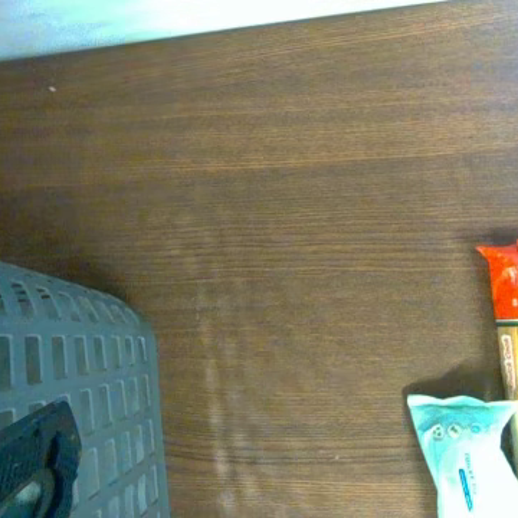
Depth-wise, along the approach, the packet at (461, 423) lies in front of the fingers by 8 inches.
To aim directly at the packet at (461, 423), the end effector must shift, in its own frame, down.
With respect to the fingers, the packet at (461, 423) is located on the right.
